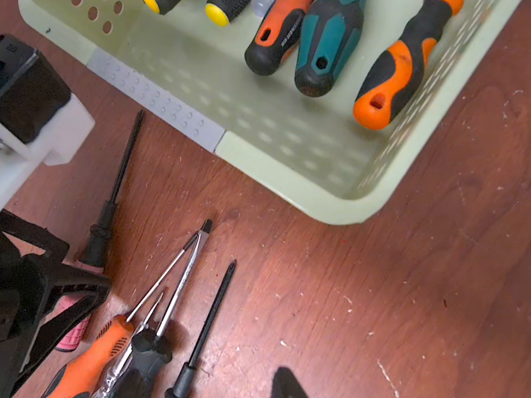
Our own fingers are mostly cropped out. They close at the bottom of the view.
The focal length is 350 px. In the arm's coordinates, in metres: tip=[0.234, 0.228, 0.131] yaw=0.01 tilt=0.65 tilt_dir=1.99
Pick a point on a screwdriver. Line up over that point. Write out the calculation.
Screwdriver: pixel (393, 79)
Where the gripper would land: (276, 309)
Error right in the picture ≈ 0.065 m
Error up in the picture ≈ 0.116 m
Picture right, in the arm's axes = (cos(yaw), sin(yaw)) = (cos(0.01), sin(0.01)) = (1.000, 0.010)
Picture up, in the arm's axes = (-sin(yaw), cos(yaw)) = (-0.010, 1.000)
Move = error right × picture right + error up × picture up = 0.065 × (1.000, 0.010) + 0.116 × (-0.010, 1.000) = (0.064, 0.117) m
Target = tip + move = (0.234, 0.228) + (0.064, 0.117) = (0.298, 0.345) m
Distance to move = √(0.064² + 0.117²) = 0.133 m
Lined up already (within 0.02 m)? 0.133 ≥ 0.02, so no
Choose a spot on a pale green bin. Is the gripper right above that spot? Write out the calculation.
Pale green bin: pixel (292, 139)
Where the gripper would land: (276, 309)
Error right in the picture ≈ 0.011 m
Error up in the picture ≈ 0.097 m
Picture right, in the arm's axes = (cos(yaw), sin(yaw)) = (cos(0.01), sin(0.01)) = (1.000, 0.010)
Picture up, in the arm's axes = (-sin(yaw), cos(yaw)) = (-0.010, 1.000)
Move = error right × picture right + error up × picture up = 0.011 × (1.000, 0.010) + 0.097 × (-0.010, 1.000) = (0.010, 0.097) m
Target = tip + move = (0.234, 0.228) + (0.010, 0.097) = (0.244, 0.325) m
Distance to move = √(0.010² + 0.097²) = 0.098 m
Lined up (within 0.02 m)? 0.098 ≥ 0.02, so no
